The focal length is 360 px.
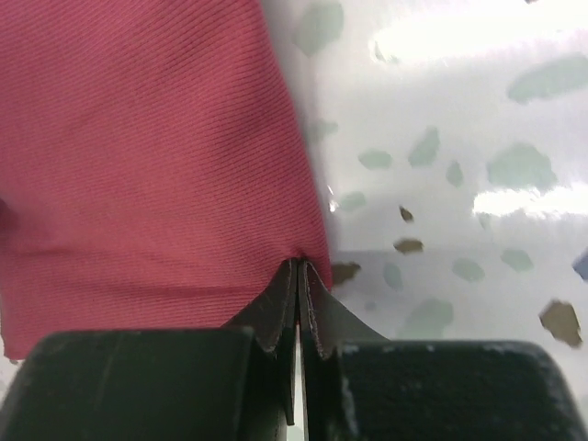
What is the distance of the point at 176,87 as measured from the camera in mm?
131

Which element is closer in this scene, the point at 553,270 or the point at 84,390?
the point at 84,390

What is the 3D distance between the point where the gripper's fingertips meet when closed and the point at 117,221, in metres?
0.086

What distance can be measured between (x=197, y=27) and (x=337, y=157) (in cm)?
6.5

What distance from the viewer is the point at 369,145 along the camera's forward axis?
0.129 metres

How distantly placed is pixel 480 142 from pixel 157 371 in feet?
0.387

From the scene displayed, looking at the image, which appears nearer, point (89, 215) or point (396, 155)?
point (396, 155)

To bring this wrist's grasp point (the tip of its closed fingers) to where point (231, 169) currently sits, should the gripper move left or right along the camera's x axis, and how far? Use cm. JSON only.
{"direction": "left", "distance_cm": 2.5}

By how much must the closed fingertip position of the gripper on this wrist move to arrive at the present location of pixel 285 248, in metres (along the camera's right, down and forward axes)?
(-0.005, -0.009, -0.005)

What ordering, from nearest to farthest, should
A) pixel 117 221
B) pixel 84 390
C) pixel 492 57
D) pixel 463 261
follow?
pixel 84 390 < pixel 492 57 < pixel 463 261 < pixel 117 221

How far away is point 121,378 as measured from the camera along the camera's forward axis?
0.031 m

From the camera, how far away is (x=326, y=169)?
138 millimetres

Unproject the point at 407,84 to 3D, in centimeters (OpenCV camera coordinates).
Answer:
(3.5, -4.7, 11.8)

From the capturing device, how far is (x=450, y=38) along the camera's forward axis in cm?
11.0

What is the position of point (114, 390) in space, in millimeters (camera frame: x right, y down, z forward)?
(-16, 14, 30)

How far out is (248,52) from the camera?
0.119 m

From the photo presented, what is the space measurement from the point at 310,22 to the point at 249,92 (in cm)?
3.2

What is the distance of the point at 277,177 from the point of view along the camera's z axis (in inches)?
5.31

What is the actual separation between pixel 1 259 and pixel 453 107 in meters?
0.233

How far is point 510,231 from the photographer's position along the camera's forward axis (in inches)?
4.82

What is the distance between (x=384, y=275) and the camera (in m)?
0.144

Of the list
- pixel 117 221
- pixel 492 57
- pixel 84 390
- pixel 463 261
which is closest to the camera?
pixel 84 390

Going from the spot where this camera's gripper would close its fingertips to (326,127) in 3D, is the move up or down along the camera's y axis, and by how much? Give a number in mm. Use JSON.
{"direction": "up", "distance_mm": 54}

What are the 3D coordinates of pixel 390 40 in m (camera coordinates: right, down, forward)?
(0.029, -0.060, 0.116)

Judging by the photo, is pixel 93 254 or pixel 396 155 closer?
pixel 396 155

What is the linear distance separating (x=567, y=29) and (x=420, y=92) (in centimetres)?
4.1
